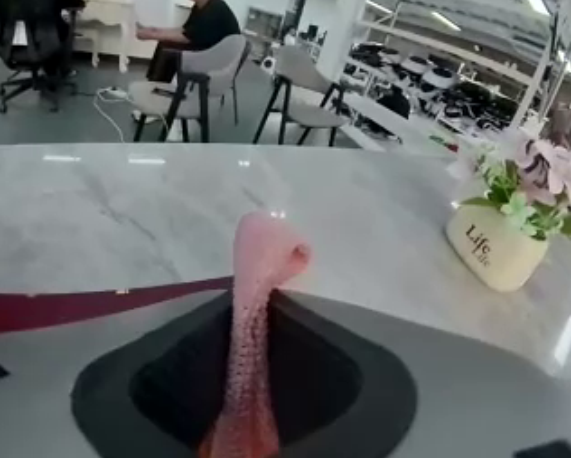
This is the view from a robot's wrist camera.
Say the depth of the spot at [37, 38]. 1.07 meters.
So how far away from us is the spot at [461, 305] in this picture? 0.28 meters.
What's the as-the-crow-flies distance from the book seen at [31, 306] to the cloth seen at [246, 364]? 0.11 meters.
Which has the larger depth value, the cloth seen at [246, 364] or the spot at [477, 151]? The spot at [477, 151].
How far from the camera would you say the book seen at [31, 306] is? 0.11 meters.
What's the camera depth reading for the spot at [349, 299]? 0.24 meters.
